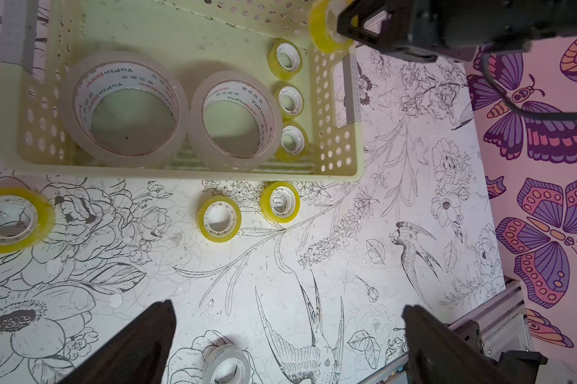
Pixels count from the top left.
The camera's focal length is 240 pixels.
| required vertical fingertip shift to the small colourless roll seen at column 226, row 374, wrist frame | down by 20.3 cm |
| the small colourless roll seen at column 226, row 374 camera depth | 26.0 cm |
| the small colourless roll seen at column 226, row 374 lateral offset from jaws | left by 6.7 cm |
